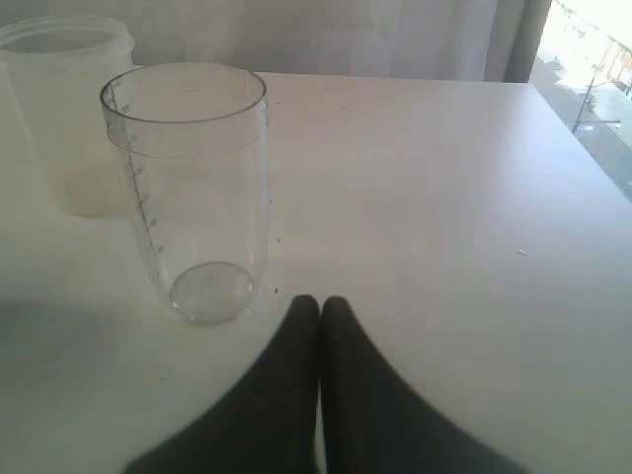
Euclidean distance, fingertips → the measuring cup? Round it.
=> From the end effector fingertips to the measuring cup it is 6 inches.
